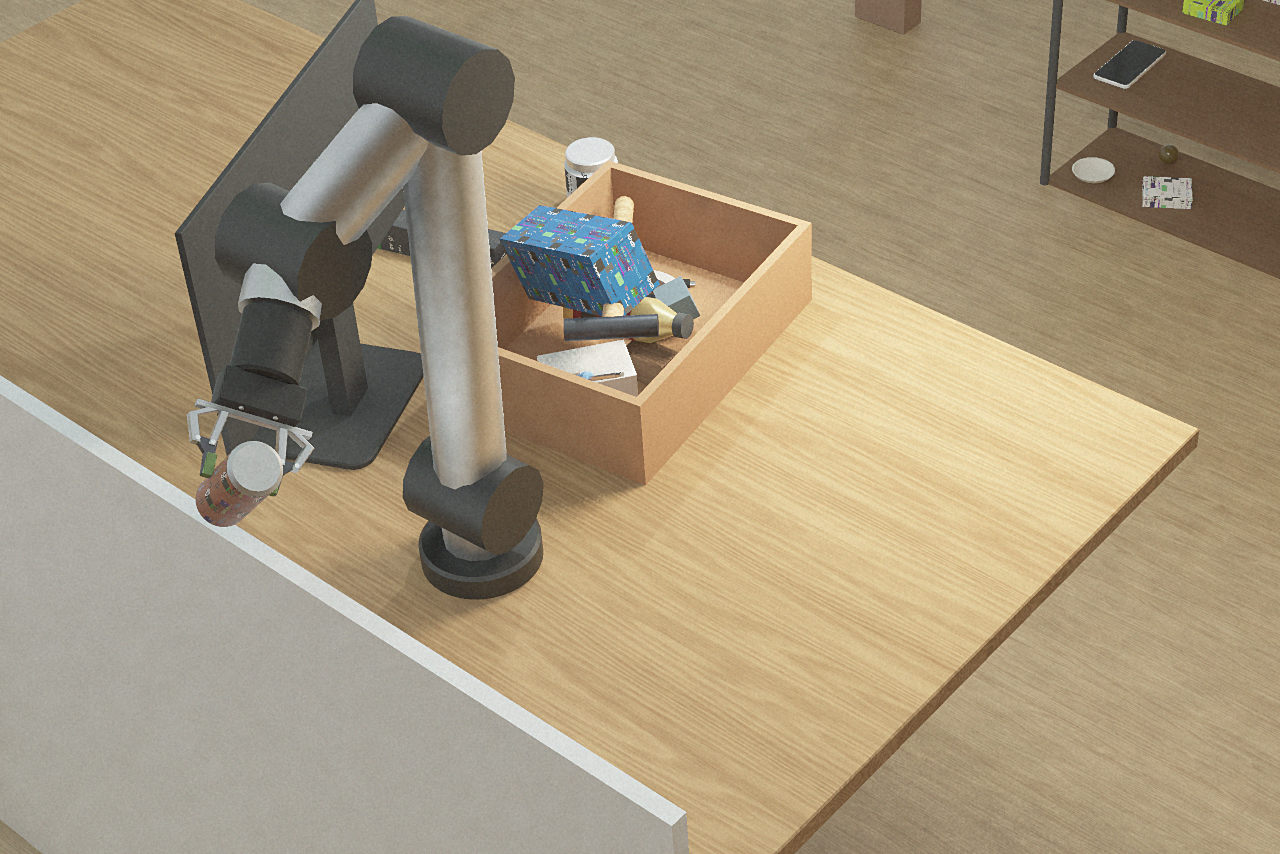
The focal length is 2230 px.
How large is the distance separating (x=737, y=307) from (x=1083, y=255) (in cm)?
181.2

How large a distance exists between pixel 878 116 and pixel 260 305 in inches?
108.55

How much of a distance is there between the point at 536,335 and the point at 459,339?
1.792 feet

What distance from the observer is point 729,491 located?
8.444 feet

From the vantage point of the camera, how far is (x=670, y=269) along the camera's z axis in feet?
9.51

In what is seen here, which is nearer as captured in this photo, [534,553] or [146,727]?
[534,553]

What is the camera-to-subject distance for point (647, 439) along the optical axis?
255.5cm

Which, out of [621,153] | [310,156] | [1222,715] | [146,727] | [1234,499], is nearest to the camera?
[310,156]

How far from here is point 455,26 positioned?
5084 millimetres

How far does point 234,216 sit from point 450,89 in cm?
27.2

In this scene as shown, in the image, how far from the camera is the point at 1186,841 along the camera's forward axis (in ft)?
10.56

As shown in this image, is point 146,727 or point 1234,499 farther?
point 1234,499

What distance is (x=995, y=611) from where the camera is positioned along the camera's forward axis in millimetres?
2405

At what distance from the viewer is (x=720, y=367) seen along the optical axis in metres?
2.67

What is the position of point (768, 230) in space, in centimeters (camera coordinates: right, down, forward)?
(16.1, -24.6, 279.2)

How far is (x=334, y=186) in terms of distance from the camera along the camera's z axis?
2.13 meters

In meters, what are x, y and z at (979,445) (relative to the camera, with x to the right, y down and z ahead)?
(0.398, 0.022, 2.610)
